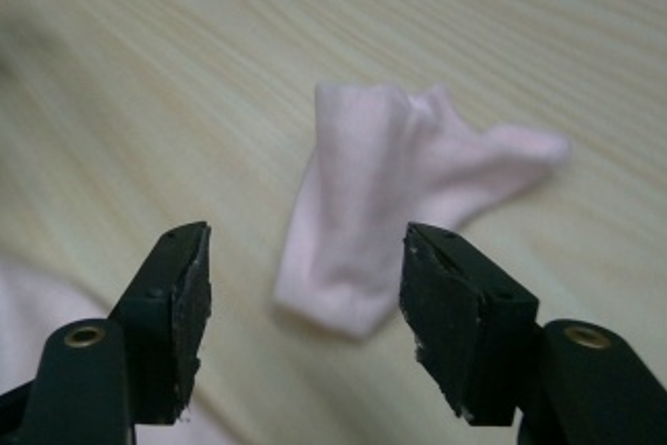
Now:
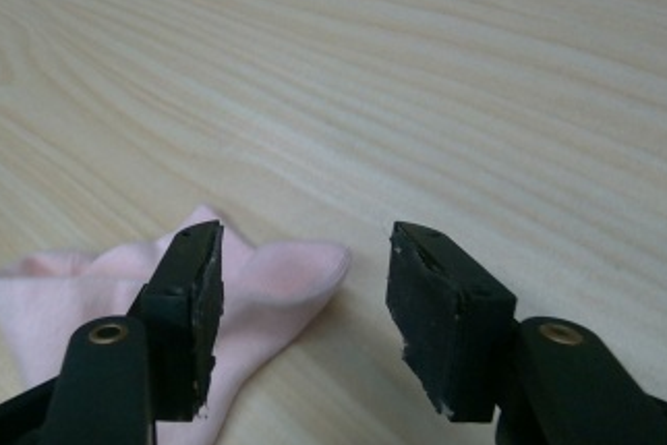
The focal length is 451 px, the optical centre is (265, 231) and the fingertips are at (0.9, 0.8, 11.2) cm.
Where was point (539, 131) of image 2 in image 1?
out of view
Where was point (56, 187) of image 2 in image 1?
[256, 93]
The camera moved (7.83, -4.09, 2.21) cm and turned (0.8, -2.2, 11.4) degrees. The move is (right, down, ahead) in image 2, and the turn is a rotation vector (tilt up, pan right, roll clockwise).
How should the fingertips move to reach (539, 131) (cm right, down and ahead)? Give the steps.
Same point in image 1: out of view, so can't triangulate
Estimated depth ≈ 14.8 cm
Right of the camera = (x − centre x) × depth ÷ focal length = (539 − 265) × 14.8 ÷ 451 = 9.0 cm
Down from the camera = (y − centre y) × depth ÷ focal length = (131 − 231) × 14.8 ÷ 451 = -3.3 cm
Offset = (right, down, depth) − fingertips = (9.0, -3.3, 14.8) − (0.9, 0.8, 11.2) = (8.1, -4.1, 3.6) cm
Between the fingers? no
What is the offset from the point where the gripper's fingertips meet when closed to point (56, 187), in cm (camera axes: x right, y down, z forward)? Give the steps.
Same point in image 1: (256, 93)
Lens distortion: small
With the camera's turn undone = (256, 93) rotated by (-0.8, 2.2, -11.4) degrees = (247, 103)
Parallax in x = 247 − 56 = 191 px
Pixels from centre = 247 − 265 = -18 px
Depth = (focal length × move right − pixels from centre × move ahead) ÷ parallax = (451 × 7.83 − (-18) × 2.21) ÷ 191 = (3531.33 − (-39.78)) ÷ 191 = 3571.11 ÷ 191 = 18.7 cm
Right of the camera = (x − centre x) × depth ÷ focal length = (56 − 265) × 18.7 ÷ 451 = -8.7 cm
Down from the camera = (y − centre y) × depth ÷ focal length = (187 − 231) × 18.7 ÷ 451 = -1.8 cm
Offset = (right, down, depth) − fingertips = (-8.7, -1.8, 18.7) − (0.9, 0.8, 11.2) = (-9.6, -2.6, 7.5) cm
Between the fingers? no
